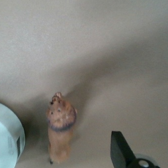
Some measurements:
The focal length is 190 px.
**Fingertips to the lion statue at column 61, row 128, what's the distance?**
around 0.036 m

